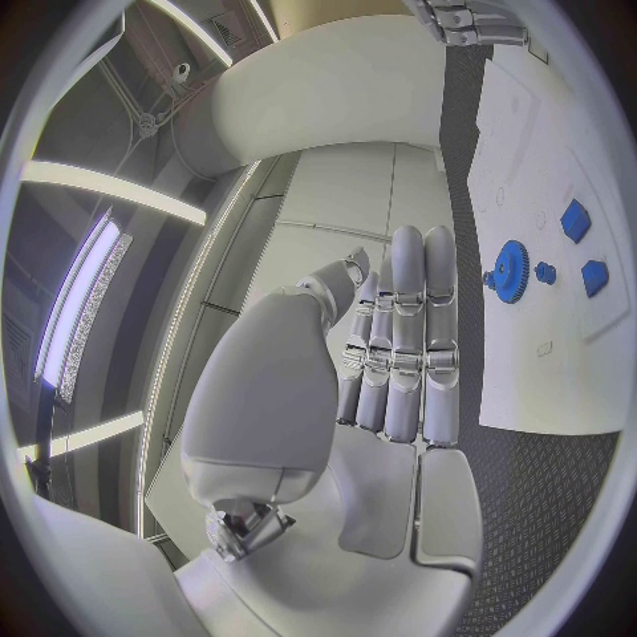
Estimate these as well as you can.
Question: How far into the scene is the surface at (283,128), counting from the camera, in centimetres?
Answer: 106.1 cm

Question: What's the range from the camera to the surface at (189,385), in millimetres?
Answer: 1502 mm

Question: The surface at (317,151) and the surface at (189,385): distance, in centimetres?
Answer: 219.1 cm

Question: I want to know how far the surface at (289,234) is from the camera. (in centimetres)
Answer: 123.7 cm

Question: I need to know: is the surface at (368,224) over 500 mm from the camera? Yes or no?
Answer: yes

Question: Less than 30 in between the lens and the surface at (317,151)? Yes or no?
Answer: no

